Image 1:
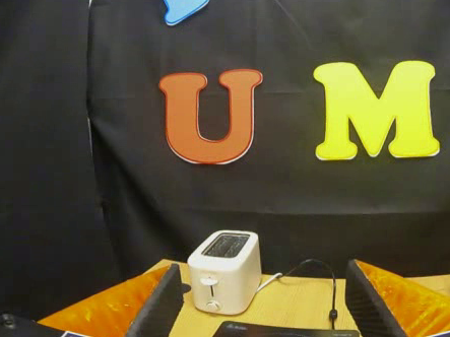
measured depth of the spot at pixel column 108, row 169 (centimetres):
100.5
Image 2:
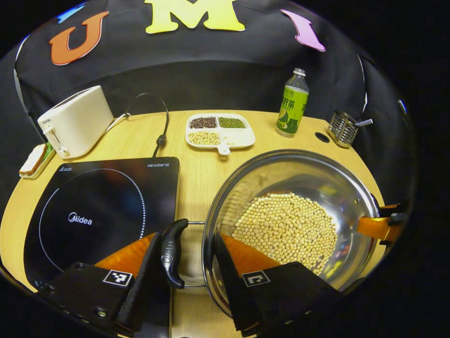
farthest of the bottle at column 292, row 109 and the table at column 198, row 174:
bottle
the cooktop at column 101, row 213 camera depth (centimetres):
14.0
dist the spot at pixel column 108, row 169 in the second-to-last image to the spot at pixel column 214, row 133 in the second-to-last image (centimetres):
38.0
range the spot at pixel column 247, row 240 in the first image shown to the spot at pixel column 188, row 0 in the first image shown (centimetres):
80.5
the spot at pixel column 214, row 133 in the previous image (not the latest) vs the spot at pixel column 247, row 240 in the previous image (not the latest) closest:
spot at pixel column 247, row 240 in the previous image (not the latest)
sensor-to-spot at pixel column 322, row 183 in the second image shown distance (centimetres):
21.5
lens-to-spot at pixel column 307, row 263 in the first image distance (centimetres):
86.8
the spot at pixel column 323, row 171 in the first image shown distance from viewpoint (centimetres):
82.5
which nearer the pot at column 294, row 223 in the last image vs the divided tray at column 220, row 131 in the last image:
pot
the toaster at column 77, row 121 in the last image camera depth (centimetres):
21.1
